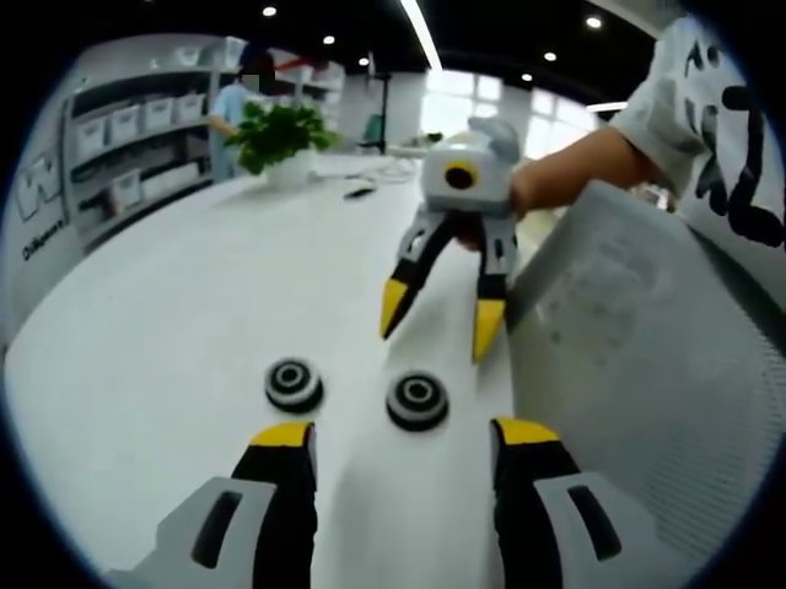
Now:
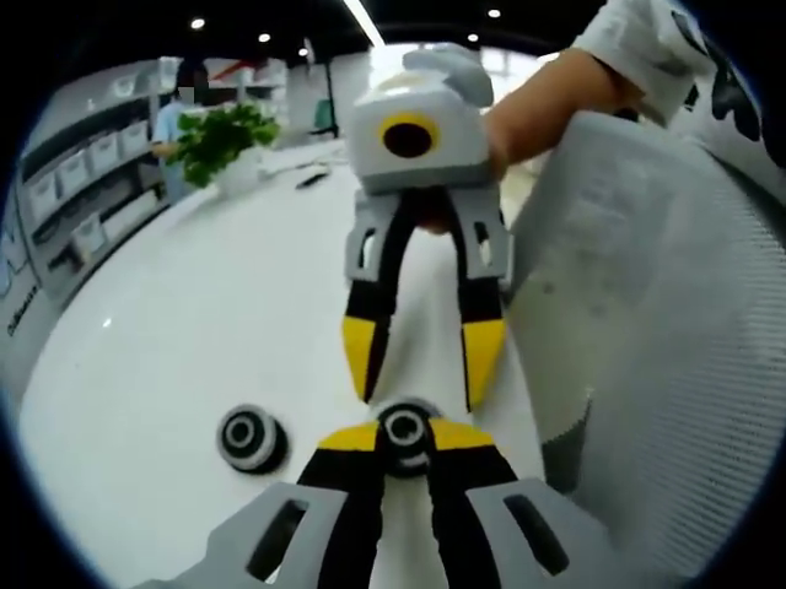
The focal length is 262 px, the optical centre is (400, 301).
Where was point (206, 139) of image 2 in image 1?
[267, 131]
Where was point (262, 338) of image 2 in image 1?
[310, 314]
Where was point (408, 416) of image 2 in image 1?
[422, 384]
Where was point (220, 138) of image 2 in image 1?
[280, 133]
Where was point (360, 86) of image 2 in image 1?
[413, 106]
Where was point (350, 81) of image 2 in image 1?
[404, 100]
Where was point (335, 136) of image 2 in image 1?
[382, 152]
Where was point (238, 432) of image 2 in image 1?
[288, 375]
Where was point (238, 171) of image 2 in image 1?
[290, 167]
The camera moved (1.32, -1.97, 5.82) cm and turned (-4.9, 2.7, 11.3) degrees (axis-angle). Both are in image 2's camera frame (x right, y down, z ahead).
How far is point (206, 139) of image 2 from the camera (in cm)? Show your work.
Same point in image 1: (267, 131)
Lens distortion: too large to triangulate
Depth ≈ 44.5 cm
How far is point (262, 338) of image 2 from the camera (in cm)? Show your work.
Same point in image 1: (310, 314)
Lens distortion: too large to triangulate
Depth ≈ 19.6 cm
